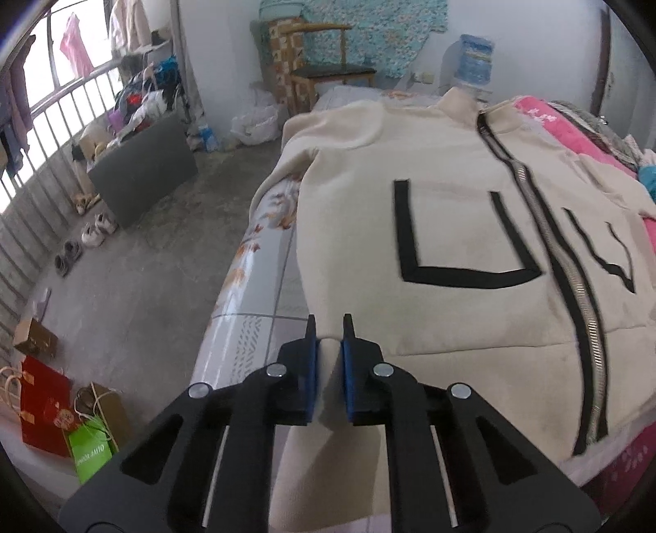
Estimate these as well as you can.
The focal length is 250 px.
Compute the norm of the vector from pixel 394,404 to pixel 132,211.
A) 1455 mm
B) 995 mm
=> A
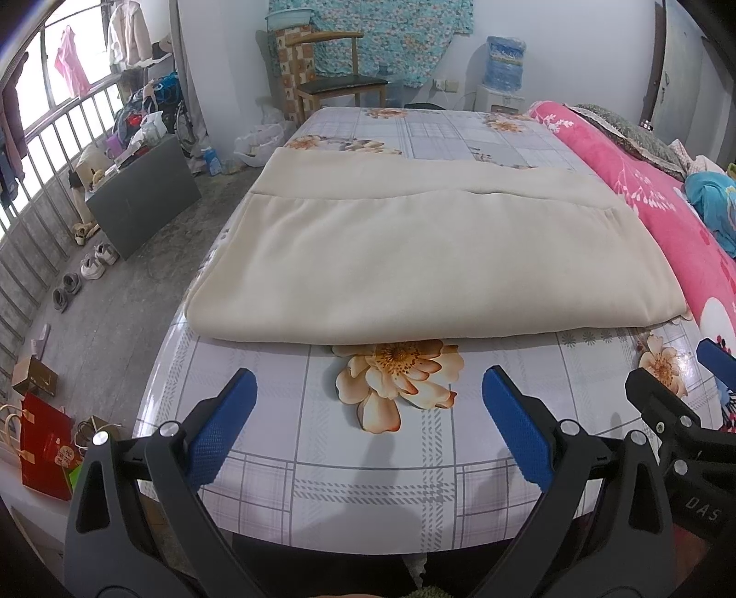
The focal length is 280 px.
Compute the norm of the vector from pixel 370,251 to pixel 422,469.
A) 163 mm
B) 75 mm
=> A
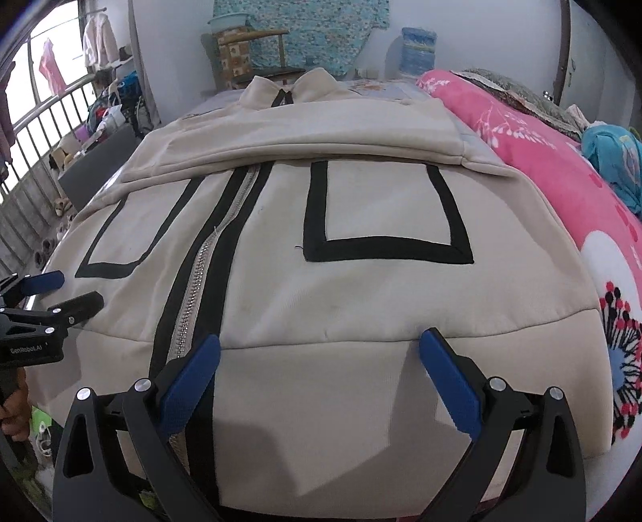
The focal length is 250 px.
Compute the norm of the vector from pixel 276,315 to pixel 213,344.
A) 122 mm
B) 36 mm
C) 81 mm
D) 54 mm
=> B
